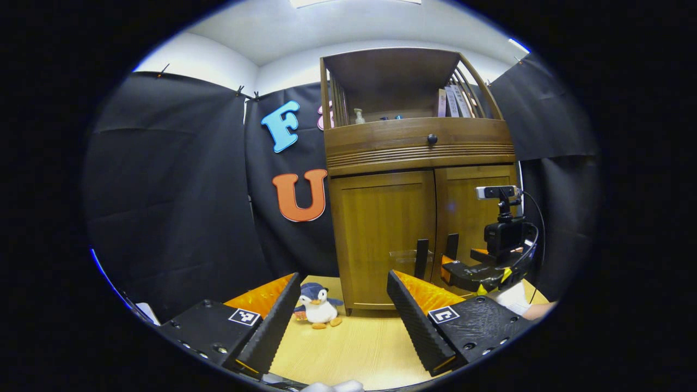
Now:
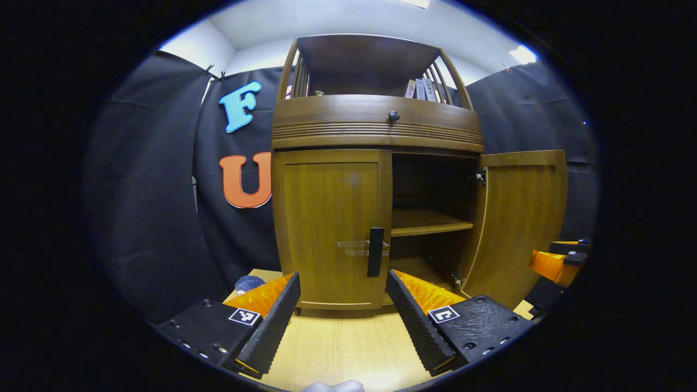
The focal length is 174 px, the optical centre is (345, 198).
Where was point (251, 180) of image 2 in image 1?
[304, 196]
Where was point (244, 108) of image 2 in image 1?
[287, 128]
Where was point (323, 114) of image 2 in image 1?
[370, 141]
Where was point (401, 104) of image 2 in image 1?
[437, 124]
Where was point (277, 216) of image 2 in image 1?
[338, 232]
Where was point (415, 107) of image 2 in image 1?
[450, 126]
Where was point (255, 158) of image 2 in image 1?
[306, 175]
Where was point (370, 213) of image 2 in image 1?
[417, 226]
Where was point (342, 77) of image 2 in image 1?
[375, 91]
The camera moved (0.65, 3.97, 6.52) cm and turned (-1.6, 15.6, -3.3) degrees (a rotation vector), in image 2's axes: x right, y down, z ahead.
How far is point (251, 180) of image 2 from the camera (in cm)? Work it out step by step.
Match in image 1: (304, 196)
Lens distortion: too large to triangulate
Depth ≈ 74.2 cm
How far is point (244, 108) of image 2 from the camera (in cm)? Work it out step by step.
Match in image 1: (287, 128)
Lens distortion: too large to triangulate
Depth ≈ 68.0 cm
